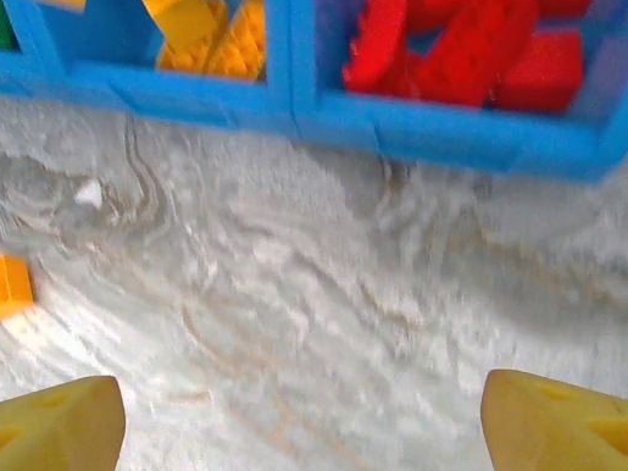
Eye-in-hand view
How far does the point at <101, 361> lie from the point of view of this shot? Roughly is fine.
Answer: Close to 28 centimetres.
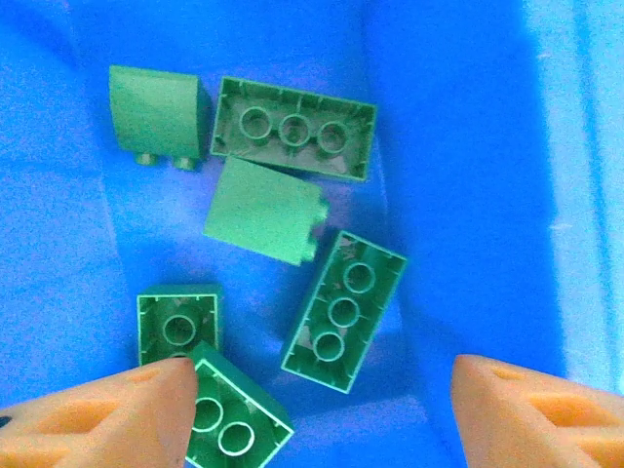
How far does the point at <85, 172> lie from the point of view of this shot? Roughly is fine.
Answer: Close to 15 centimetres.
